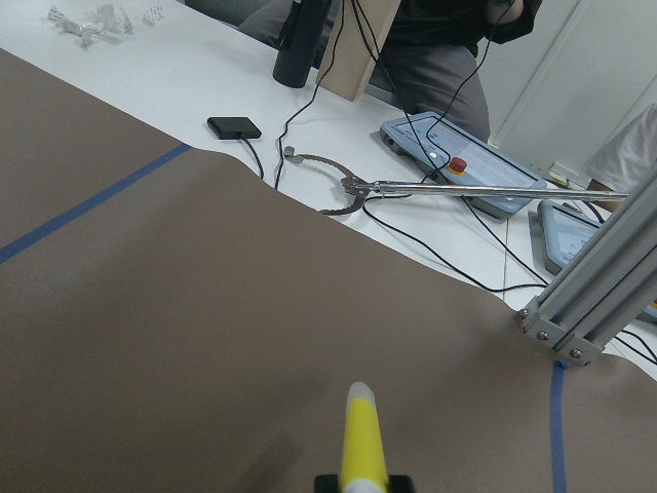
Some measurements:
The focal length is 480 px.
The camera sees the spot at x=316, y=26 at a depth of 0.897 m.
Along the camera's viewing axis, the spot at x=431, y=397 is 0.342 m out.
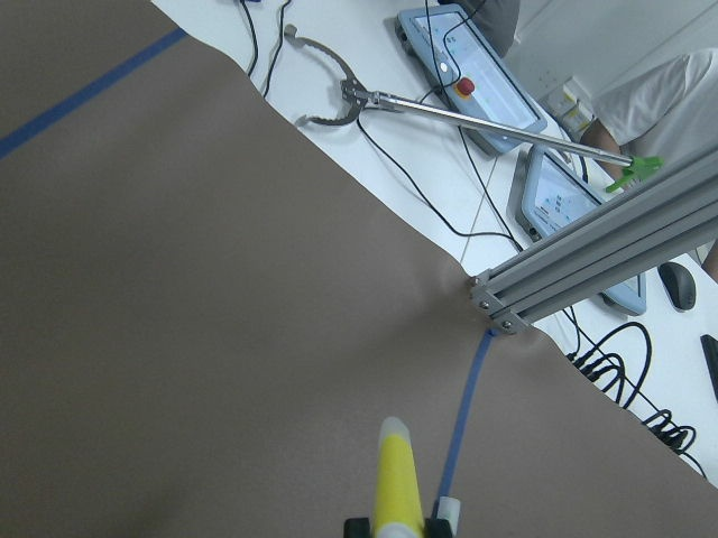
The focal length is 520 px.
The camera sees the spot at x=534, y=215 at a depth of 0.842 m.
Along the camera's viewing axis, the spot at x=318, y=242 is 0.456 m out.
